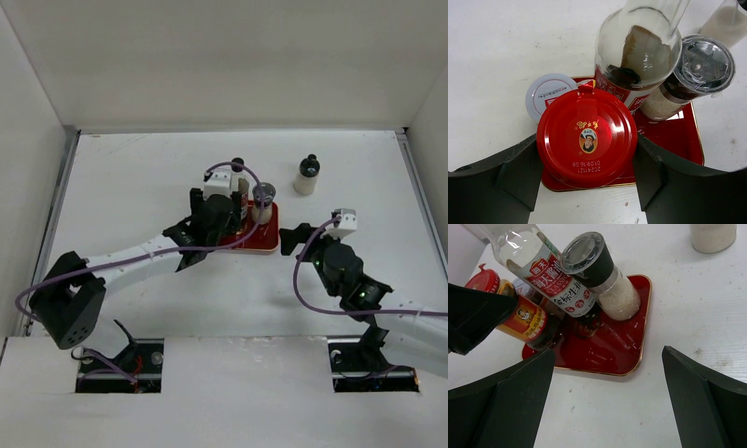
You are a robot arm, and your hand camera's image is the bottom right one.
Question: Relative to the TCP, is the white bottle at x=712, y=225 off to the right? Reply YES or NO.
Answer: YES

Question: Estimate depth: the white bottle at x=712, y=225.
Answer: Around 27.2 centimeters

